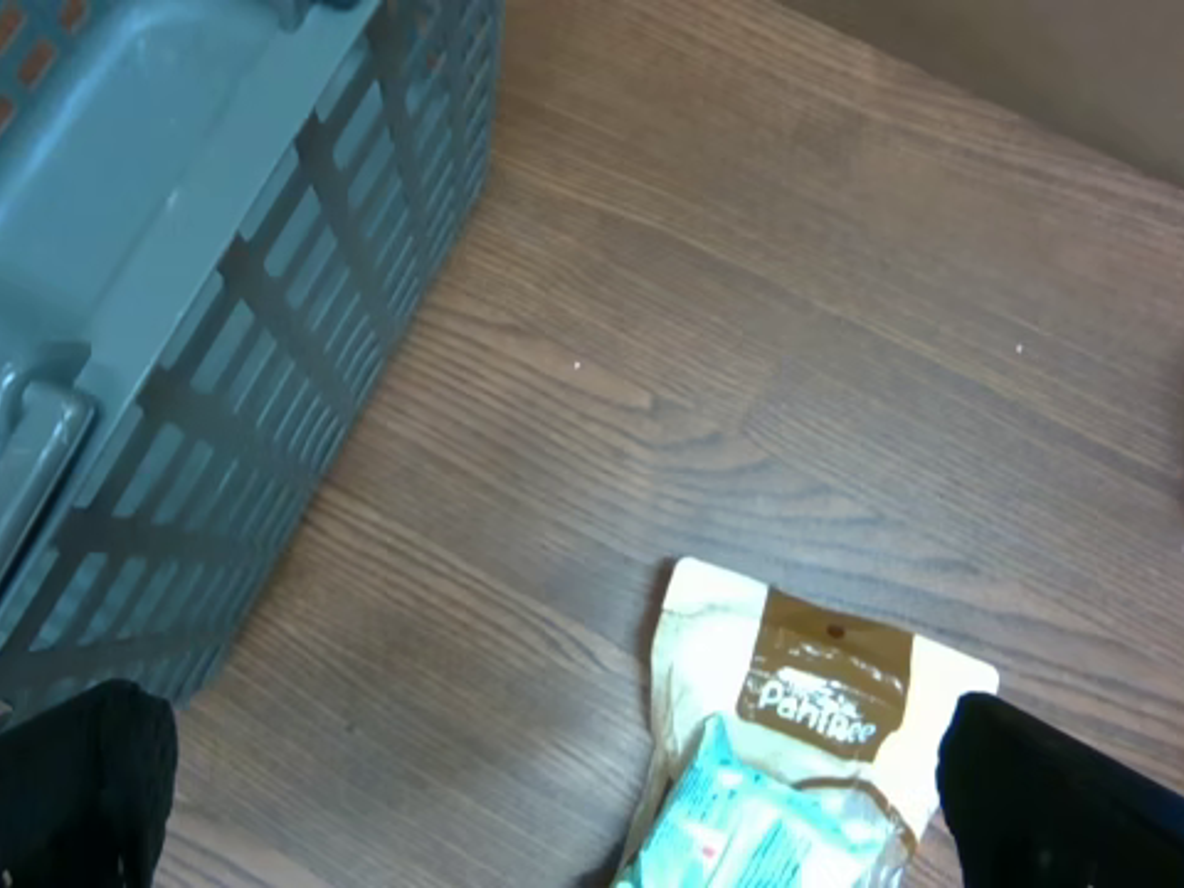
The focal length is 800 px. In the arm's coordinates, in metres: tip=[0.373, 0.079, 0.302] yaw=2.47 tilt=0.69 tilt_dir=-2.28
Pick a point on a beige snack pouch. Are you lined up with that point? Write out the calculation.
Beige snack pouch: pixel (832, 689)
Spot straight below the gripper: (524, 657)
Gap right in the picture ≈ 0.137 m
Gap up in the picture ≈ -0.011 m
Picture right, in the arm's axes = (cos(yaw), sin(yaw)) = (cos(2.47), sin(2.47)) = (-0.783, 0.622)
Picture up, in the arm's axes = (-sin(yaw), cos(yaw)) = (-0.622, -0.783)
Move = gap right * picture right + gap up * picture up = 0.137 * (-0.783, 0.622) + (-0.011) * (-0.622, -0.783) = (-0.100, 0.094) m
New position = tip + move = (0.373, 0.079) + (-0.100, 0.094) = (0.273, 0.173) m
Distance to move = sqrt((-0.100)^2 + 0.094^2) = 0.137 m
Lined up (within 0.02 m)? 0.137 >= 0.02, so no
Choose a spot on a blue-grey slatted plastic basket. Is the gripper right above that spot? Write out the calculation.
Blue-grey slatted plastic basket: pixel (114, 201)
Spot straight below the gripper: (524, 657)
Gap right in the picture ≈ -0.224 m
Gap up in the picture ≈ 0.236 m
Picture right, in the arm's axes = (cos(yaw), sin(yaw)) = (cos(2.47), sin(2.47)) = (-0.783, 0.622)
Picture up, in the arm's axes = (-sin(yaw), cos(yaw)) = (-0.622, -0.783)
Move = gap right * picture right + gap up * picture up = -0.224 * (-0.783, 0.622) + 0.236 * (-0.622, -0.783) = (0.029, -0.324) m
New position = tip + move = (0.373, 0.079) + (0.029, -0.324) = (0.402, -0.245) m
Distance to move = sqrt(0.029^2 + (-0.324)^2) = 0.325 m
Lined up (within 0.02 m)? 0.325 >= 0.02, so no
